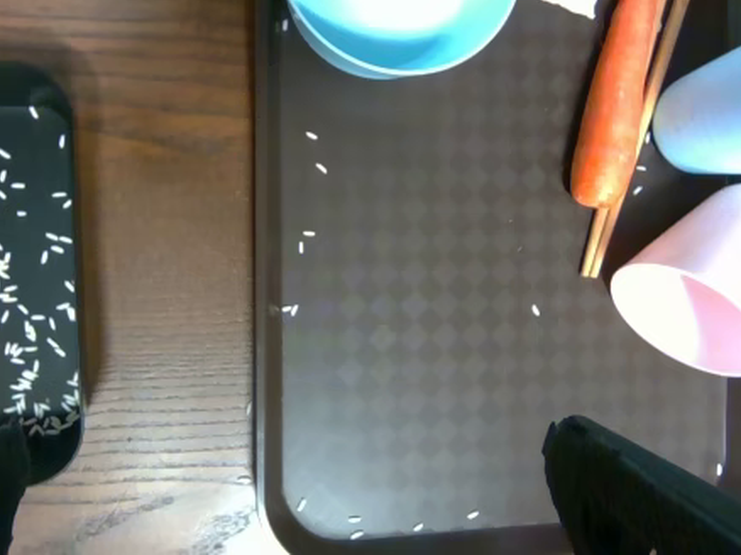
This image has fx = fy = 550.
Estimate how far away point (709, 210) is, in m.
0.28
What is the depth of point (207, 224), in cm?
28.7
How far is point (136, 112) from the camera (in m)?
0.28
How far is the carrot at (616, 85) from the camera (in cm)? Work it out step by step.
Actual span ≈ 2.6 cm
Edges: (592, 82), (642, 89)
Span in the image = √((642 − 592)² + (89 − 82)²) = 50 px
Distance from the camera = focal length × actual span / span in the image = 550 × 2.6 / 50 = 28.6 cm
